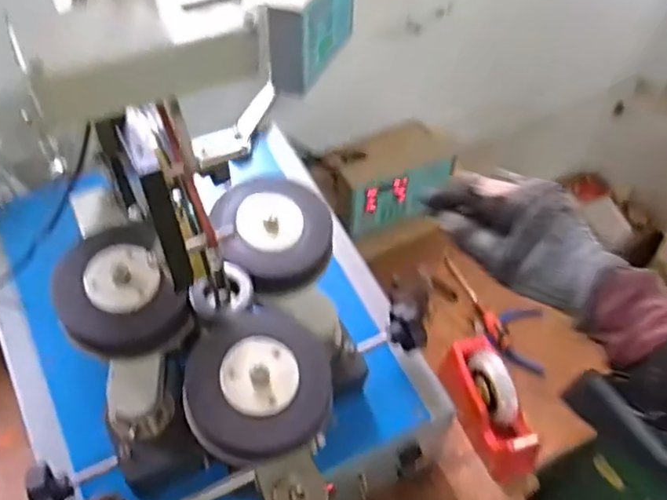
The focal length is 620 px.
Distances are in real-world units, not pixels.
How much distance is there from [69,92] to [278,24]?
69.7cm

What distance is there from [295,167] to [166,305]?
457 millimetres

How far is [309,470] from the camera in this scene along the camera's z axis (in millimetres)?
607

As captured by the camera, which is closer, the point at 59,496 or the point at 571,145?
the point at 59,496

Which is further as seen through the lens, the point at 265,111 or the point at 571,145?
the point at 571,145

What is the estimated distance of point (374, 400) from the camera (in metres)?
0.790

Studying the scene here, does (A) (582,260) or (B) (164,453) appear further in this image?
(B) (164,453)

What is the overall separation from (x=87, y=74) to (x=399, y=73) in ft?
3.701

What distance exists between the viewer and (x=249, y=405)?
54.3 centimetres

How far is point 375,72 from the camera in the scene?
1.316 metres

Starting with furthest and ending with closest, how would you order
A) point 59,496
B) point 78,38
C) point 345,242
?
point 345,242
point 59,496
point 78,38

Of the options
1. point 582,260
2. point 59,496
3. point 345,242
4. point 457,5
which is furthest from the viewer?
point 457,5

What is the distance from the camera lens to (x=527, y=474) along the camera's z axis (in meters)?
0.901

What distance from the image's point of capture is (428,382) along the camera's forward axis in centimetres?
81.1

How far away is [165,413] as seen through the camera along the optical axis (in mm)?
677

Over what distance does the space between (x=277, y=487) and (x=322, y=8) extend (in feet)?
2.324

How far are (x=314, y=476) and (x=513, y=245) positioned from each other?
33.5 centimetres

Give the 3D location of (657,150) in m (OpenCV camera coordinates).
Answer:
(0.943, -0.289, 1.823)

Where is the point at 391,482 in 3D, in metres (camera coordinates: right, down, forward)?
(0.080, 0.322, 0.849)

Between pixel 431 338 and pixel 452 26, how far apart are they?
0.671 metres

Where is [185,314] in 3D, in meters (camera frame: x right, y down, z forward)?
(-0.146, 0.064, 0.605)

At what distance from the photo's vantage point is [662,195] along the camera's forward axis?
72.94 inches

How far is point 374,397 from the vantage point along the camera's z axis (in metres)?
0.792
